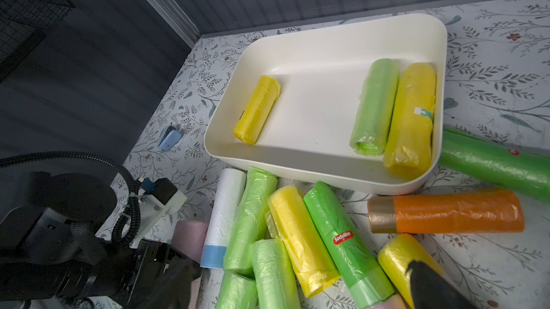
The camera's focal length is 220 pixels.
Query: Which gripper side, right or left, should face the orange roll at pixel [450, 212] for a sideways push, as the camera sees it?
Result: Right.
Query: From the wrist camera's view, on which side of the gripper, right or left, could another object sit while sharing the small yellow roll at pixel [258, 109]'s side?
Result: Left.
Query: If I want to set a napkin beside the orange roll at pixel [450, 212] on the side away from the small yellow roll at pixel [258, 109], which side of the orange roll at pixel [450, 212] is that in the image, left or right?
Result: Right.
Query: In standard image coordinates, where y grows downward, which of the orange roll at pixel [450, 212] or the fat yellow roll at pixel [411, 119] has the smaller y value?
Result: The fat yellow roll.
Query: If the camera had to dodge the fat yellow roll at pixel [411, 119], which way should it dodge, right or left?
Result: Left.
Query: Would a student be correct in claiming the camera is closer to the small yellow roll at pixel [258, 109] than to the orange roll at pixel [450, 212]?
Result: No.
